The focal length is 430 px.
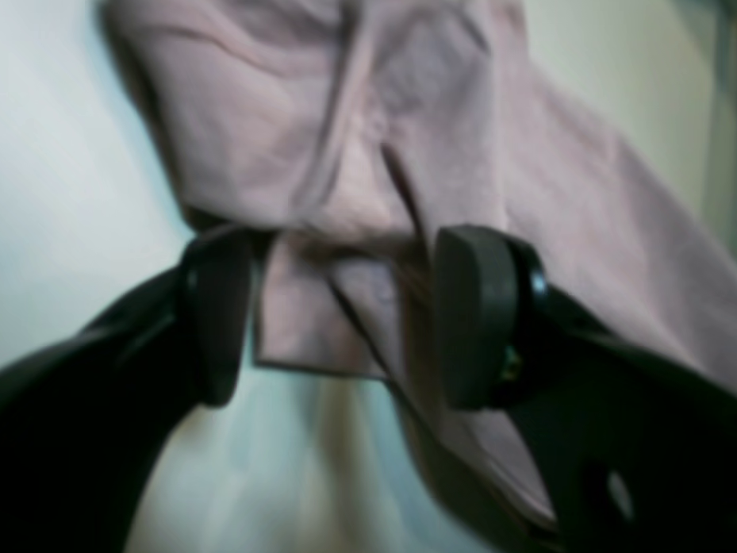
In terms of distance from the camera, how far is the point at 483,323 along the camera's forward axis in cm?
8.3

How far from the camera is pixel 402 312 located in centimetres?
15.6

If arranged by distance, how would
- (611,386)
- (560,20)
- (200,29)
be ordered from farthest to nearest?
1. (560,20)
2. (200,29)
3. (611,386)

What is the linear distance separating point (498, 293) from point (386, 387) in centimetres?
10.0

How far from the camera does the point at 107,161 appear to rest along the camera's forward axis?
127 mm

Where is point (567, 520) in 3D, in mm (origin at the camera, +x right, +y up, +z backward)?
(36, -45, -80)

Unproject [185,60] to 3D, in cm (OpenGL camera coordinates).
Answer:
(-5.0, 5.9, -11.6)

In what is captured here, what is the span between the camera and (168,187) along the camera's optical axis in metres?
0.137

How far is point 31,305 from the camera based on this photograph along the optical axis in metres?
0.114

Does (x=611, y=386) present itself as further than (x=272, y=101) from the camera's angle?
No

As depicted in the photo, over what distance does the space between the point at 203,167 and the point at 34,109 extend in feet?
0.169

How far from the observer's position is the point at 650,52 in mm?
369

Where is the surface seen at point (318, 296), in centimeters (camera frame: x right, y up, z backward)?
(-1.7, -0.7, -14.8)

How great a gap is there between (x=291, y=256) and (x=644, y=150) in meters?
0.339

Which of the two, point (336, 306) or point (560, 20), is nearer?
point (336, 306)

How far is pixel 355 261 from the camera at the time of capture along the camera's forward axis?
150 millimetres

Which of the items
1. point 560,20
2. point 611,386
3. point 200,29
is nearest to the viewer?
point 611,386

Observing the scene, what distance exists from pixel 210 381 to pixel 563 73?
295 mm

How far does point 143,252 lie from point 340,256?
0.206ft

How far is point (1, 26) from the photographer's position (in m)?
0.113

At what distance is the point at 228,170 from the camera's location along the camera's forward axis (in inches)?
4.70

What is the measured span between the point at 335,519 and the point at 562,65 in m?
0.293

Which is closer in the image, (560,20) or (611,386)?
(611,386)
